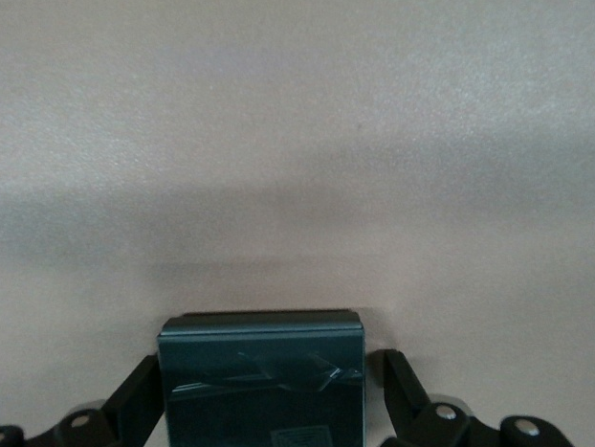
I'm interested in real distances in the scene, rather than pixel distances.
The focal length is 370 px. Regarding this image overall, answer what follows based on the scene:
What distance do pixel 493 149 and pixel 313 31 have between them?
74 mm

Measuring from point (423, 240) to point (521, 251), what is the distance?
0.120 feet

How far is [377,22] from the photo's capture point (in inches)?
4.84

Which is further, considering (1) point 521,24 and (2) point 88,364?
(2) point 88,364

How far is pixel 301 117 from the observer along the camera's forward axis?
0.128 metres

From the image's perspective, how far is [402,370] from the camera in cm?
13.0

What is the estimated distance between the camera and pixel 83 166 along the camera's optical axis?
0.432ft

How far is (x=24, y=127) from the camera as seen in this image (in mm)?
130

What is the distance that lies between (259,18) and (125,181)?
7.3 centimetres

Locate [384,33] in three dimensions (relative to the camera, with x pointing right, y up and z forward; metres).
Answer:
(0.029, 0.064, 0.123)

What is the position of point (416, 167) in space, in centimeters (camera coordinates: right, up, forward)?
(4.2, 2.0, 13.0)

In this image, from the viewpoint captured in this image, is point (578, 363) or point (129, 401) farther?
point (578, 363)

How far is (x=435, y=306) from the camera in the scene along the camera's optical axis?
137mm

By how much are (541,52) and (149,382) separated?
17.8 centimetres

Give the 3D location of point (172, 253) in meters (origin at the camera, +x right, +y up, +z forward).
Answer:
(-0.046, -0.011, 0.136)

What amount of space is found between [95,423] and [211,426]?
3.9 cm

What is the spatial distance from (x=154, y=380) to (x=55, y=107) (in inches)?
4.08

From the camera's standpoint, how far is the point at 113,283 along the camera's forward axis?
0.453 ft

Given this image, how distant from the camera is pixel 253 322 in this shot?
12.9 centimetres

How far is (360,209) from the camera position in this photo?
0.132m
